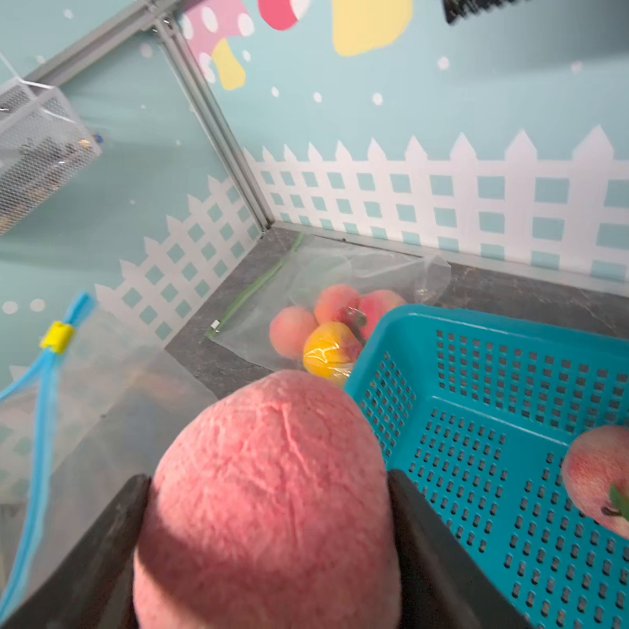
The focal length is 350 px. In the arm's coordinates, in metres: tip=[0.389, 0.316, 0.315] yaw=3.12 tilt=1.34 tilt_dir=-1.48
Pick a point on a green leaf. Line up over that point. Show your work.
Green leaf: at (624, 503)
Spot straight below the gripper: (268, 505)
Error right in the image ≈ 0.150 m
Error up in the image ≈ 0.057 m
Image right, in the arm's axes = (cos(yaw), sin(yaw)) = (cos(3.12), sin(3.12)) = (-1.000, 0.022)
Image up, in the arm's axes = (-sin(yaw), cos(yaw)) = (-0.022, -1.000)
Move = error right * image right + error up * image up = 0.150 * (-1.000, 0.022) + 0.057 * (-0.022, -1.000) = (-0.151, -0.054) m
Target = tip + move = (0.389, 0.316) + (-0.151, -0.054) = (0.238, 0.262) m
Length of the move = sqrt((-0.151)^2 + (-0.054)^2) = 0.160 m
Lined up before the move (within 0.02 m)? 0.160 >= 0.02, so no
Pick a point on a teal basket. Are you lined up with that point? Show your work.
Teal basket: at (477, 391)
Spot straight below the gripper: (268, 505)
Error right in the image ≈ 0.106 m
Error up in the image ≈ 0.175 m
Image right, in the arm's axes = (cos(yaw), sin(yaw)) = (cos(3.12), sin(3.12)) = (-1.000, 0.022)
Image up, in the arm's axes = (-sin(yaw), cos(yaw)) = (-0.022, -1.000)
Move = error right * image right + error up * image up = 0.106 * (-1.000, 0.022) + 0.175 * (-0.022, -1.000) = (-0.110, -0.173) m
Target = tip + move = (0.389, 0.316) + (-0.110, -0.173) = (0.279, 0.143) m
Length of the move = sqrt((-0.110)^2 + (-0.173)^2) = 0.205 m
Lined up (within 0.02 m)? 0.205 >= 0.02, so no
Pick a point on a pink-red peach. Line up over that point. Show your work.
Pink-red peach: at (337, 302)
Spot straight below the gripper: (268, 505)
Error right in the image ≈ -0.007 m, ignoring height (the point only appears right of the landing spot because of the viewpoint)
Error up in the image ≈ 0.322 m
Image right, in the arm's axes = (cos(yaw), sin(yaw)) = (cos(3.12), sin(3.12)) = (-1.000, 0.022)
Image up, in the arm's axes = (-sin(yaw), cos(yaw)) = (-0.022, -1.000)
Move = error right * image right + error up * image up = -0.007 * (-1.000, 0.022) + 0.322 * (-0.022, -1.000) = (0.000, -0.322) m
Target = tip + move = (0.389, 0.316) + (0.000, -0.322) = (0.389, -0.006) m
Length of the move = sqrt(0.000^2 + (-0.322)^2) = 0.322 m
Lined up before the move (within 0.02 m)? 0.322 >= 0.02, so no
